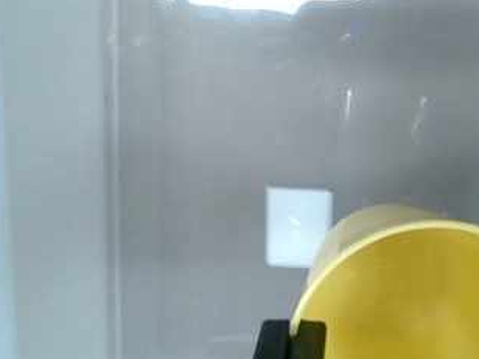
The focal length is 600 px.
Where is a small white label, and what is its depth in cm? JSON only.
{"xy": [299, 213], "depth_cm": 33.3}
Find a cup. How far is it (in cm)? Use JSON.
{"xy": [442, 315], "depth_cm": 23.3}
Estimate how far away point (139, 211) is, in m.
0.34
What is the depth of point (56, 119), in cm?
28.9
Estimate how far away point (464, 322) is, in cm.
22.1
